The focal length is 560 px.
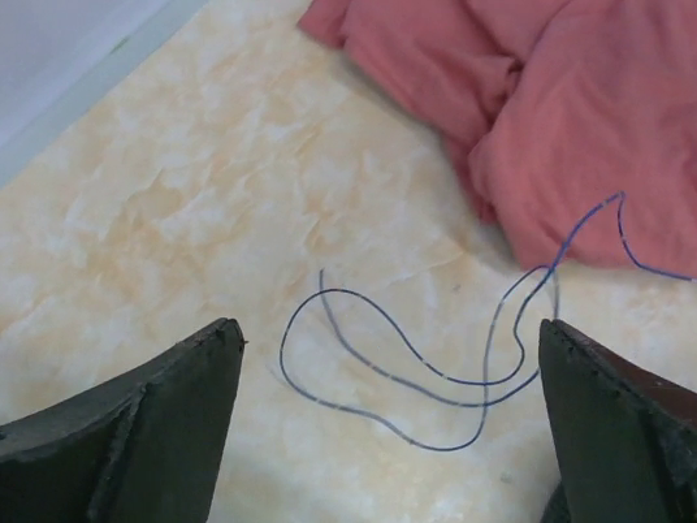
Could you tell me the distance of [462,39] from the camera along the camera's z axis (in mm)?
387

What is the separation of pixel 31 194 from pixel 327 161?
19.1 cm

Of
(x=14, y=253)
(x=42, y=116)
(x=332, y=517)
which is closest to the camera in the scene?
(x=332, y=517)

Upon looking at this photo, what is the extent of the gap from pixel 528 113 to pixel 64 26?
0.30 m

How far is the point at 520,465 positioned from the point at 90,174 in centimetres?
33.3

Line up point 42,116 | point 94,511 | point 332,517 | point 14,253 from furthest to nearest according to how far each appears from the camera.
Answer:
point 42,116 → point 14,253 → point 332,517 → point 94,511

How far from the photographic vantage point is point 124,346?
35.5 cm

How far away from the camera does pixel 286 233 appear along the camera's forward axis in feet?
1.22

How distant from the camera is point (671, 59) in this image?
341 mm

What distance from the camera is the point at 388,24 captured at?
38.0 cm

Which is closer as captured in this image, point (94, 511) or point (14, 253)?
point (94, 511)

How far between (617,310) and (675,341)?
0.04m

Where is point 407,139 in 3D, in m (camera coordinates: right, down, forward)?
(0.042, -0.084, 0.387)

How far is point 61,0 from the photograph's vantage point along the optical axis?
14.22 inches

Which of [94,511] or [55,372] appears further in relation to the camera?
[55,372]

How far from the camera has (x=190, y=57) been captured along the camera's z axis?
1.304ft

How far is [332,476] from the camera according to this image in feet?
1.12

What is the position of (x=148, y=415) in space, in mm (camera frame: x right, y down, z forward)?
(-33, 26, 96)

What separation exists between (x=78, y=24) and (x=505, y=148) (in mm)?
291

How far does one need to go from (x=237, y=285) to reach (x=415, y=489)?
0.551 ft

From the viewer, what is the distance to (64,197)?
37.5 cm

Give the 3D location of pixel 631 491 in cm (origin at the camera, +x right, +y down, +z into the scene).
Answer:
(4.7, 3.8, 8.9)

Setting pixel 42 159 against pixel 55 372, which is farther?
pixel 42 159
